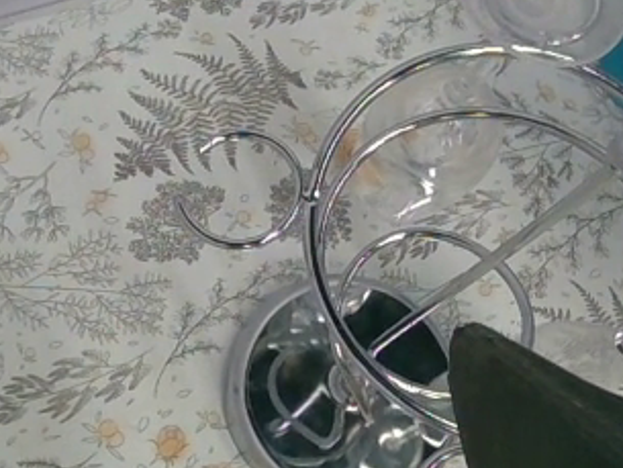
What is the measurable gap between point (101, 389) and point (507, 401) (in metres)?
0.390

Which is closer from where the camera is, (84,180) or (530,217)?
(84,180)

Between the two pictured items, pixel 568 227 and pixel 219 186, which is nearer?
pixel 219 186

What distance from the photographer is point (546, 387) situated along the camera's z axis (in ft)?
0.373

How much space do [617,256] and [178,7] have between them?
1.194 feet

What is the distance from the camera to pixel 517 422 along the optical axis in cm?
12.1

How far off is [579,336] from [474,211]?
10.8cm

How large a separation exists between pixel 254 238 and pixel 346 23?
192 millimetres

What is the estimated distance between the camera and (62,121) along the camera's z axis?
1.750ft

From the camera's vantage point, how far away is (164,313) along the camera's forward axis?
500mm

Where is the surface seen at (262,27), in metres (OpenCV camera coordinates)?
(-0.038, -0.154, 0.594)

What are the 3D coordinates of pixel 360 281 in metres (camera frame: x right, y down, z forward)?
(0.031, 0.030, 0.522)

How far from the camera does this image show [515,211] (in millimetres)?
579

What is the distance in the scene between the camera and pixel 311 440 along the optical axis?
1.546ft

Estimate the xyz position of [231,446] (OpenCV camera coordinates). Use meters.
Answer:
(-0.049, 0.129, 0.479)

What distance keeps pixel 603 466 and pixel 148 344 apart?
420mm

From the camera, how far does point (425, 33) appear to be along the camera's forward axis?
622mm

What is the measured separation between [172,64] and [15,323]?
0.216m

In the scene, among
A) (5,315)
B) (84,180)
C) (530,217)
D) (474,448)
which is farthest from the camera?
(530,217)

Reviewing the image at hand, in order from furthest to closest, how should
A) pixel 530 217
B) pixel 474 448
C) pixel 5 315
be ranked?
pixel 530 217, pixel 5 315, pixel 474 448

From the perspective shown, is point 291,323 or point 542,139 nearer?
point 291,323

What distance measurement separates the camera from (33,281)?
0.489m

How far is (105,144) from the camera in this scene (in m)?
0.534
